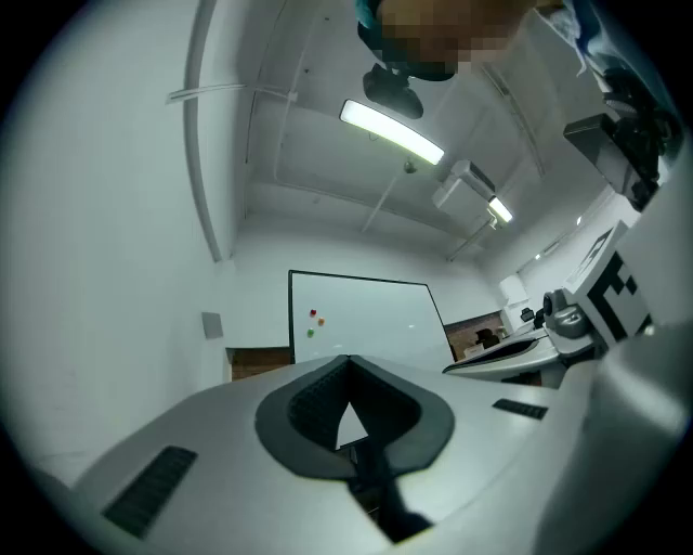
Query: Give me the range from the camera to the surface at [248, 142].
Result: about 48.0 inches
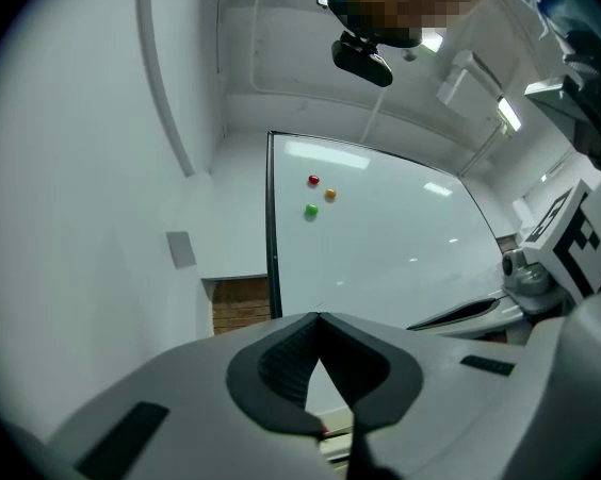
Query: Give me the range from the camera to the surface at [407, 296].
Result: about 11.8 inches
